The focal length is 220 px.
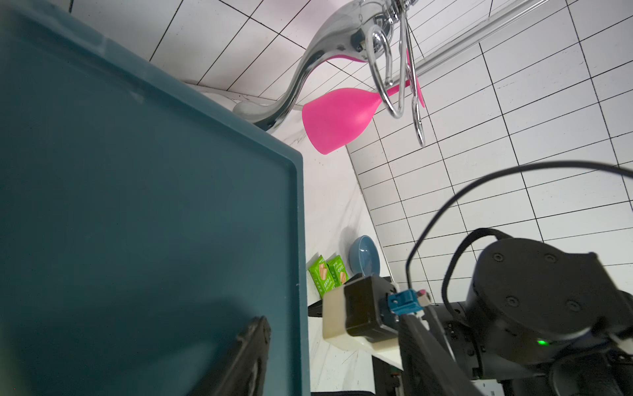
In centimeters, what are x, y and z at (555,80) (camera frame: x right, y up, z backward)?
(54.7, 26.6, -52.6)

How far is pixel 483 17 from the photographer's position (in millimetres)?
544

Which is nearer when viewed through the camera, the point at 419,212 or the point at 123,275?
the point at 123,275

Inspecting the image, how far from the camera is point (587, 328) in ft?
0.375

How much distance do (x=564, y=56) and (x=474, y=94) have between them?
17.9 centimetres

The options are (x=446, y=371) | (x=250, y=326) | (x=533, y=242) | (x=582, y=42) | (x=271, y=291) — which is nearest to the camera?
(x=446, y=371)

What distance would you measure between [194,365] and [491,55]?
2.610ft

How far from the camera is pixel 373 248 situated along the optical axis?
644 millimetres

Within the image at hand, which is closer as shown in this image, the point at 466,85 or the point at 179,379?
the point at 179,379

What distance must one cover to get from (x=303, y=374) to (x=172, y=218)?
0.299 ft

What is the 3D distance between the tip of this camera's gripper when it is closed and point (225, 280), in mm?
47

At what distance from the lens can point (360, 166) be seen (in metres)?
0.800

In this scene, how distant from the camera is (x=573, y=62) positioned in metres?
0.506

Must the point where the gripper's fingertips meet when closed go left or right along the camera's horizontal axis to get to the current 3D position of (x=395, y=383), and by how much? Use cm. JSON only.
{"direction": "right", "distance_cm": 5.9}

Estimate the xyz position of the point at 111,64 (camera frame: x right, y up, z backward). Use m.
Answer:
(-0.078, 0.046, -0.081)

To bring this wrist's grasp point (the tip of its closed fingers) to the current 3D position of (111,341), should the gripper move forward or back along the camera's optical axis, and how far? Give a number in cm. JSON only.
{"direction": "back", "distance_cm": 2.8}

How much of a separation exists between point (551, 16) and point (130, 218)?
83.3 centimetres

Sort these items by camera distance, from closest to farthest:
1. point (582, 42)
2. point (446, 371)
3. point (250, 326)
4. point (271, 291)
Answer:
1. point (446, 371)
2. point (250, 326)
3. point (271, 291)
4. point (582, 42)

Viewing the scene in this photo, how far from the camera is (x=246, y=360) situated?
0.230 feet

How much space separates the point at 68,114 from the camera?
0.238 ft

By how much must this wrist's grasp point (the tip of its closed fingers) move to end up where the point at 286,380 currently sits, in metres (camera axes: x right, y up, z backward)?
(-0.019, -0.031, -0.010)

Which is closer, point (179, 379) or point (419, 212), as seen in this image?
point (179, 379)

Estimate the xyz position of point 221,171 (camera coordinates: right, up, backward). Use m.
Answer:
(-0.051, 0.013, -0.108)

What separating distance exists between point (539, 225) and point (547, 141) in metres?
0.208

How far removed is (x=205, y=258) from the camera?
9.3 centimetres

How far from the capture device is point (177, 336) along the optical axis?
0.261ft

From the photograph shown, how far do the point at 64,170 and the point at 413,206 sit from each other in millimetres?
775
